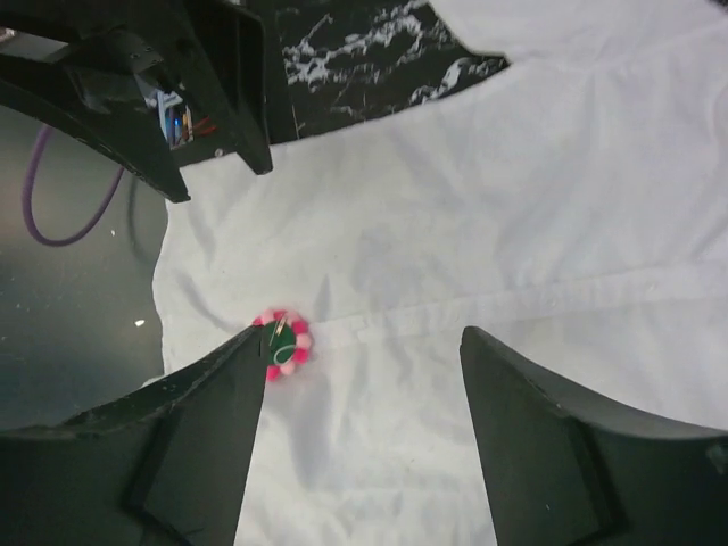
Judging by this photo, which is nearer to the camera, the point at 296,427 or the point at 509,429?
the point at 509,429

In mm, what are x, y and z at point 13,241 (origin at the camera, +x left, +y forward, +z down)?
(460, 570, -47)

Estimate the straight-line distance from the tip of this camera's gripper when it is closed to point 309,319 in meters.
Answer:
0.30

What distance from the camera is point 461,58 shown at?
0.46m

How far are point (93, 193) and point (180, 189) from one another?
353 millimetres

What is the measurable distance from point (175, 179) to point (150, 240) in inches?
10.53

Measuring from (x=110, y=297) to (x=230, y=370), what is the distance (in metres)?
0.48

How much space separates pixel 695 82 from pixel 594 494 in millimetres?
457

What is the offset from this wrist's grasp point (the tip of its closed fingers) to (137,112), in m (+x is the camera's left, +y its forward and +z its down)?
(0.132, 0.106, -0.115)

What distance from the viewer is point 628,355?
361mm

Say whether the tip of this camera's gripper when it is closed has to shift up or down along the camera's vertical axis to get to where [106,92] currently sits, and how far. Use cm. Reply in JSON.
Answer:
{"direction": "up", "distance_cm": 11.8}

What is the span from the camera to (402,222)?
0.43 meters

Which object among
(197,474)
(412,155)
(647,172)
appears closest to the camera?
(197,474)

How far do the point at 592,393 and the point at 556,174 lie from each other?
1.176ft

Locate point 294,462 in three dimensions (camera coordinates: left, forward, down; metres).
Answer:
(0.067, 0.398, 0.165)

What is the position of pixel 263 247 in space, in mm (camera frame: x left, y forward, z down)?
(110, 467, -32)

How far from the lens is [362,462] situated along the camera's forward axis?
0.40m

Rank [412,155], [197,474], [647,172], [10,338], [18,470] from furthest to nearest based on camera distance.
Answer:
[10,338] → [412,155] → [647,172] → [197,474] → [18,470]

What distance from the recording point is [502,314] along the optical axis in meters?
0.39

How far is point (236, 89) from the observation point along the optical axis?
0.23 m

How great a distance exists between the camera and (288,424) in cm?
40.2

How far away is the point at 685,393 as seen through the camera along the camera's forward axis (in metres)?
0.34

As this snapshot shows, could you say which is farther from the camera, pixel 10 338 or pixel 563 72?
pixel 10 338

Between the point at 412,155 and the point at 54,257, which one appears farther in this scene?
the point at 54,257

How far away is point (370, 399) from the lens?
41.0 cm

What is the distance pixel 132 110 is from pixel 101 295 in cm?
33.6

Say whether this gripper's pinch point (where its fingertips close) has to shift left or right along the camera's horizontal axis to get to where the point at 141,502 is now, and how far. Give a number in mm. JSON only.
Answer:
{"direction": "left", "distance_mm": 32}
